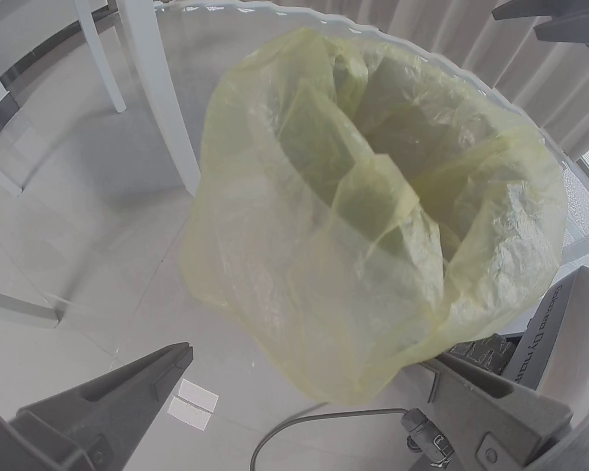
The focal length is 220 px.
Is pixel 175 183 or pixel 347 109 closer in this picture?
pixel 347 109

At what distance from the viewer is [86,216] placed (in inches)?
12.29

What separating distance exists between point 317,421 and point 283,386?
0.068 m

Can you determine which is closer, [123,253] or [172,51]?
[123,253]

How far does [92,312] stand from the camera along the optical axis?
0.254 meters

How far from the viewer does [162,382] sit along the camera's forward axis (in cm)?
6.6

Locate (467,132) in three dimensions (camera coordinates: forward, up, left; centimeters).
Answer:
(17.6, 10.2, -17.2)

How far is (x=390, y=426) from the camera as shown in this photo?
242 mm

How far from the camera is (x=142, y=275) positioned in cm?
29.0

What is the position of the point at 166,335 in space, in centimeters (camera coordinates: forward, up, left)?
(26.3, -13.8, 17.5)

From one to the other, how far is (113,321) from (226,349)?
0.577 feet

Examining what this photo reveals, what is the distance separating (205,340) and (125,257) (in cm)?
18.3

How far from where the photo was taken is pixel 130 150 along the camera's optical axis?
1.251 ft

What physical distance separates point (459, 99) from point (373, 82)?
90mm

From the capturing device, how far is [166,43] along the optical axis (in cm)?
61.8

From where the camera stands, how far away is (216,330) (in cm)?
27.6

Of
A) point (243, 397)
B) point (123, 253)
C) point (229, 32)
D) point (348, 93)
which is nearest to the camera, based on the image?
point (348, 93)

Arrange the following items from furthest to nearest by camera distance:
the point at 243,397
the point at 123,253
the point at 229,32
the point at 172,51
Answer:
the point at 229,32 > the point at 172,51 > the point at 123,253 > the point at 243,397

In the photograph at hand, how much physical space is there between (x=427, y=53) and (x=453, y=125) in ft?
3.910

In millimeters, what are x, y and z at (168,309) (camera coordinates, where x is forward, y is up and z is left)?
(278, -105, 177)

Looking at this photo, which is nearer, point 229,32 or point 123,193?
point 123,193

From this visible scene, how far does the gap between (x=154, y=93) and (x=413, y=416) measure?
0.431 m

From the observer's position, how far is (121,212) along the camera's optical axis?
12.80 inches
